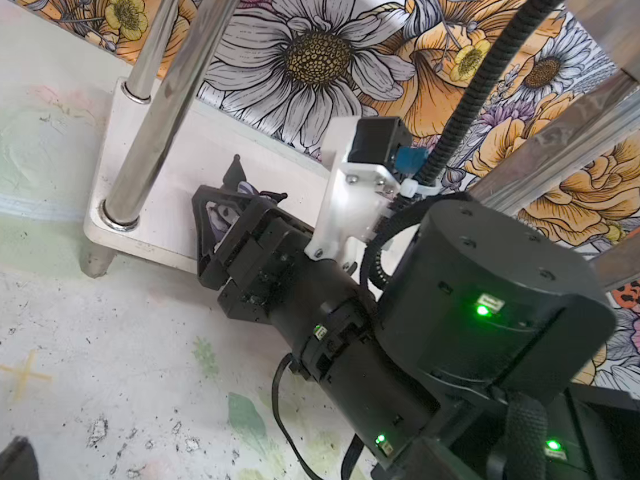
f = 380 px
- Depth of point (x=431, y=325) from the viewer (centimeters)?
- 16.7 cm
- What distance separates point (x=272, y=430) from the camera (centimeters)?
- 32.4 cm
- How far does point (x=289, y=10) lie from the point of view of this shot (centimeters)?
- 55.6 cm
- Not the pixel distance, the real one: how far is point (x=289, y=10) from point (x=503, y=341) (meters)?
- 0.531 m
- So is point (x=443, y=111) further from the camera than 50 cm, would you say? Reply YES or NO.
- YES
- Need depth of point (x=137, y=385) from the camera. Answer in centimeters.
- 26.0 cm
